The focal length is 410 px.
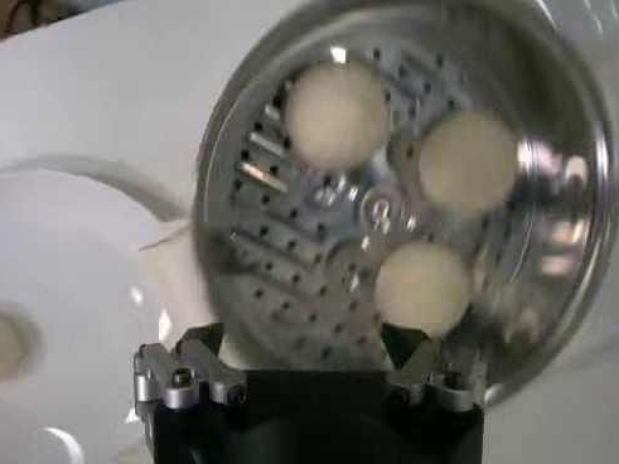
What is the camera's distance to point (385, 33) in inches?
12.42

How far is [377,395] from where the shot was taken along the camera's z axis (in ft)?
0.519

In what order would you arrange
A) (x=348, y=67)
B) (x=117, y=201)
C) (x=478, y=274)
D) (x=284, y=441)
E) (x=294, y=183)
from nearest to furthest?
(x=284, y=441), (x=348, y=67), (x=294, y=183), (x=478, y=274), (x=117, y=201)

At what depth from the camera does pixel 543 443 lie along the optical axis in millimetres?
588

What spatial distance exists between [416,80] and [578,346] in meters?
0.477

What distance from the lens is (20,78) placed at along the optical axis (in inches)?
15.46

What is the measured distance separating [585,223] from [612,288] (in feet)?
1.156

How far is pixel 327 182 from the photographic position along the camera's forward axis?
32.6 centimetres

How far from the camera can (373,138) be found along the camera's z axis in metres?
0.286

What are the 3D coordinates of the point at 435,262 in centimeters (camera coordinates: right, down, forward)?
(9.5, 2.3, 31.9)

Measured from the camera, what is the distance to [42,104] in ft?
1.313

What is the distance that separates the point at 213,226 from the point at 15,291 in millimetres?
272

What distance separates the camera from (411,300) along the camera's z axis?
314 mm

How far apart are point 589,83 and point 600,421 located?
1.762 ft

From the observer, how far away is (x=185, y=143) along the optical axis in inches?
17.24

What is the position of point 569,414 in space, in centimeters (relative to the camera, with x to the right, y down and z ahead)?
(35.9, 25.3, 59.0)

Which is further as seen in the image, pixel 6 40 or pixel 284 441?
pixel 6 40

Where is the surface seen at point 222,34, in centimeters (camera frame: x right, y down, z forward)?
(-9.3, -20.9, 43.2)

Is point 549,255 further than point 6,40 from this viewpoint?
No

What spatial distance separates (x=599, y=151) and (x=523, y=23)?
0.106 m

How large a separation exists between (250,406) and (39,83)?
413 millimetres

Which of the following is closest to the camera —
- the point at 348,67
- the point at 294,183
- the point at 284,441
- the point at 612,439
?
the point at 284,441
